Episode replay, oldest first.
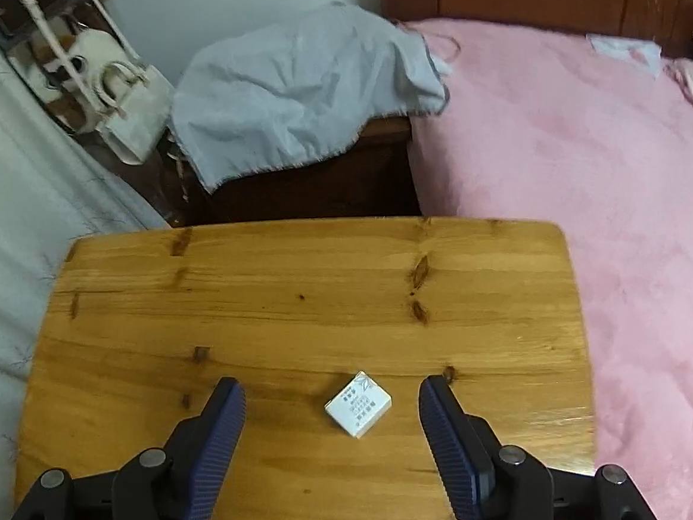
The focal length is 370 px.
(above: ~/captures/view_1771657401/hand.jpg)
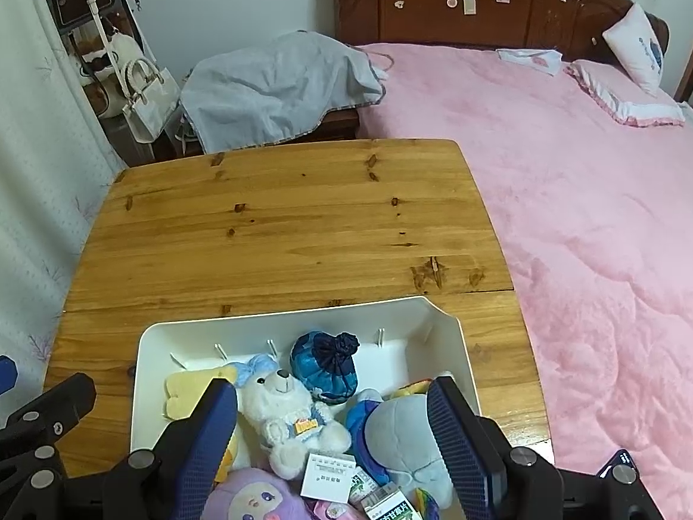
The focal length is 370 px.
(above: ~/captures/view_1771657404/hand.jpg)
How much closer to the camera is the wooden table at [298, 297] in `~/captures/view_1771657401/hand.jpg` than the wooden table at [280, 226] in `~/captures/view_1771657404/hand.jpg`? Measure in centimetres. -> 16.3 cm.
